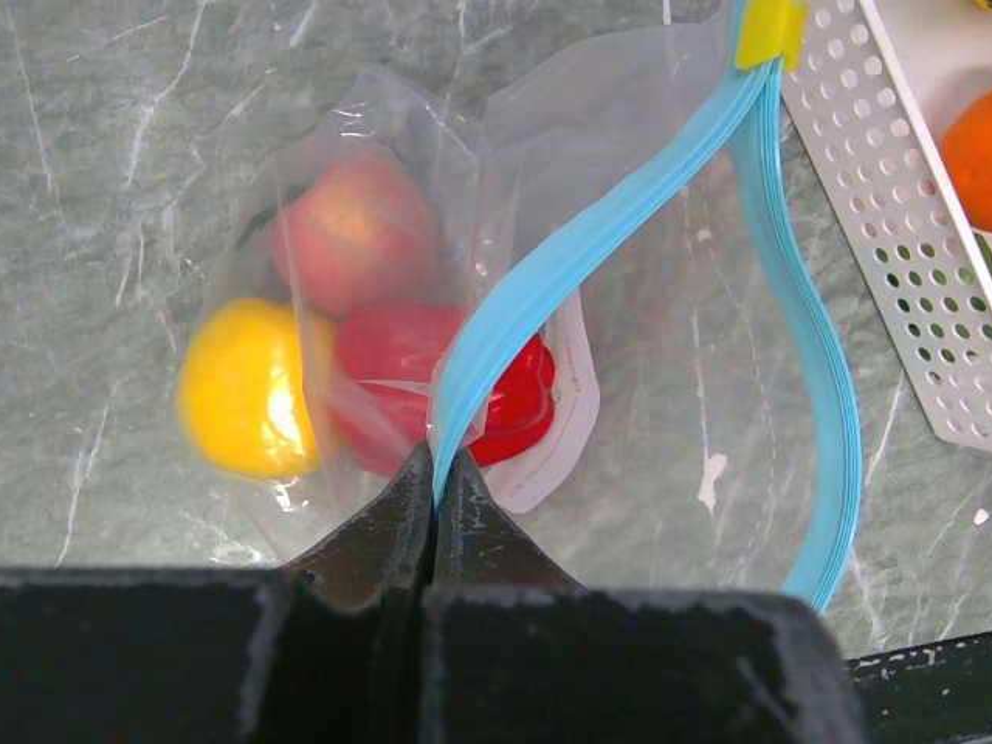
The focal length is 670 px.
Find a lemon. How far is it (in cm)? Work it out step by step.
Location: (241, 402)
Edge pixels: (226, 306), (256, 477)
Size in pixels = √((256 - 226)² + (477 - 306)²) = 174 px
Real size ≈ 7.1 cm
Depth = focal length · real size / size in pixels = 670 · 7.1 / 174 = 27.3 cm
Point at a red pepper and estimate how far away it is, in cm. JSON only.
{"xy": [396, 337], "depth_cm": 26.0}
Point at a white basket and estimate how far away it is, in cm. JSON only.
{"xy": [865, 101], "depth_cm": 30.5}
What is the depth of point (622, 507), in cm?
36.3
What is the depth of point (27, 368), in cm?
31.3
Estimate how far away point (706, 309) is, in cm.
36.1
